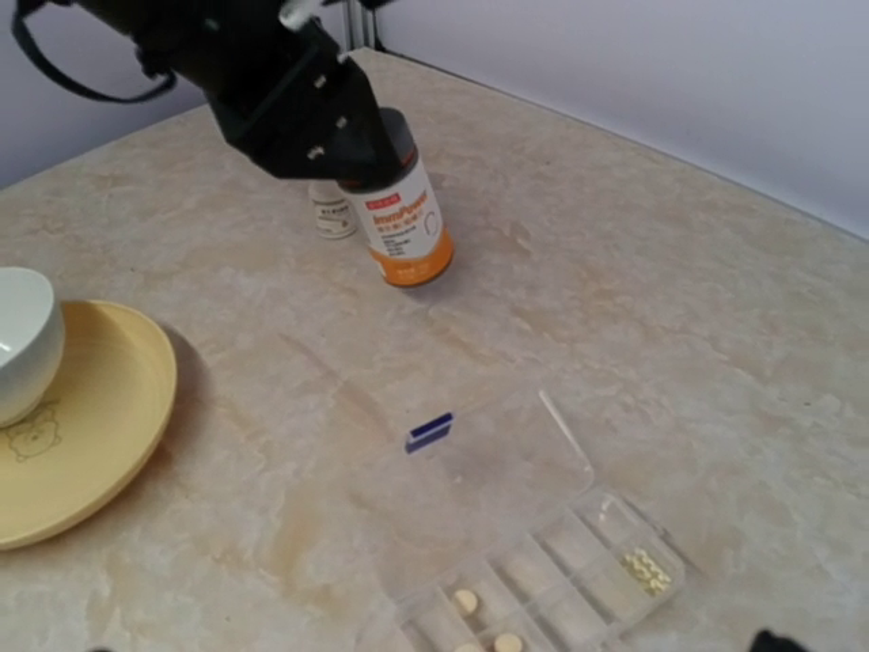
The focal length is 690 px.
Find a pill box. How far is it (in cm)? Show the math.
Location: (490, 508)
Edges: (362, 532), (637, 514)
Size in the image = sqrt((637 - 362)**2 + (532 - 514)**2) = 276 px
True size ~ 14.2 cm
Depth = focal length * true size / size in the image = 690 * 14.2 / 276 = 35.5 cm
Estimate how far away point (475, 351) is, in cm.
44.2
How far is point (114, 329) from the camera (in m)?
0.45
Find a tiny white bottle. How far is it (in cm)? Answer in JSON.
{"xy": [336, 223], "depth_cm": 53.5}
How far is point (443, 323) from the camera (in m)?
0.46
